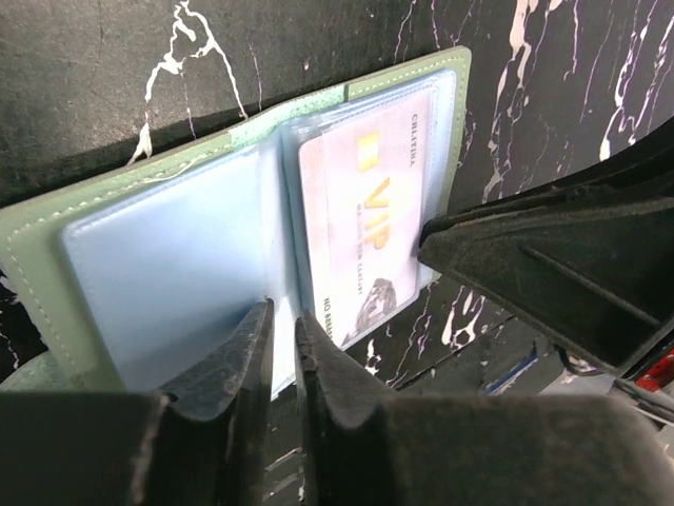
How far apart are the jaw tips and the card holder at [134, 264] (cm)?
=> Approx. 5.4 centimetres.
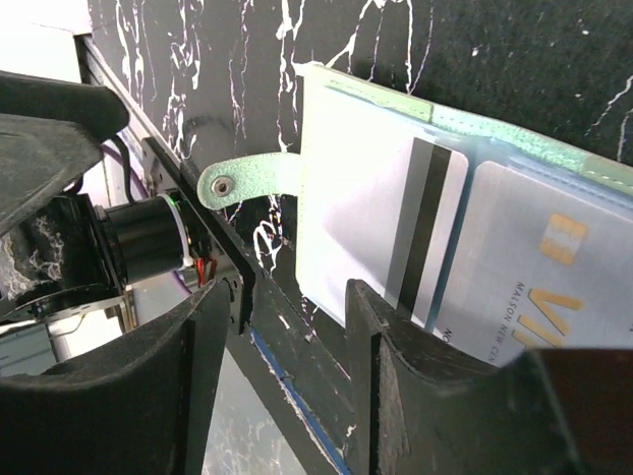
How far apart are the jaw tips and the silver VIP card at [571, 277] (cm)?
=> Approx. 8.4 centimetres.
